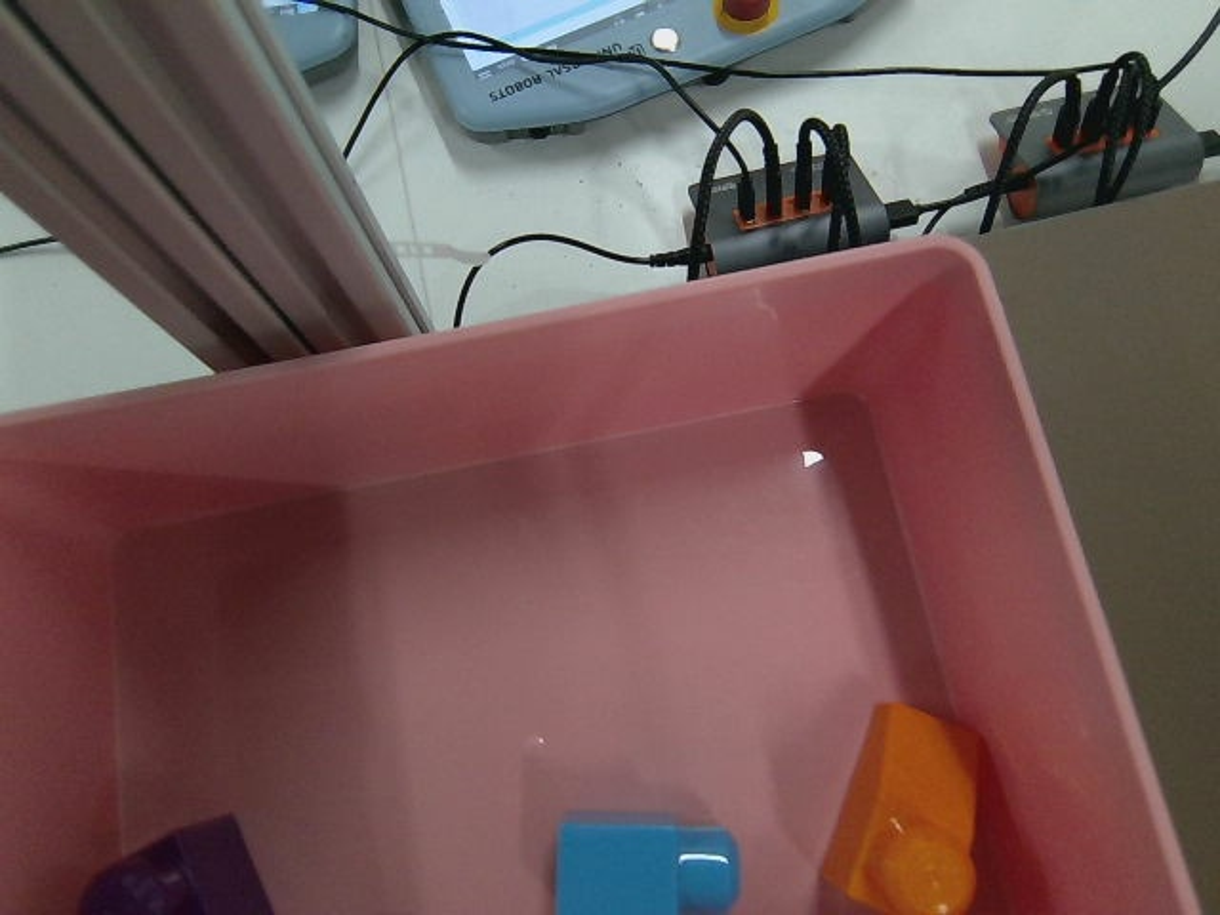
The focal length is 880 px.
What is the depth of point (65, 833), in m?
0.288
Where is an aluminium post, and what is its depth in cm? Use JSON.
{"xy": [210, 210], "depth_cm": 20.3}
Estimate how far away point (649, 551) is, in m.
0.337
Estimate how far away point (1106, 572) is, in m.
0.330
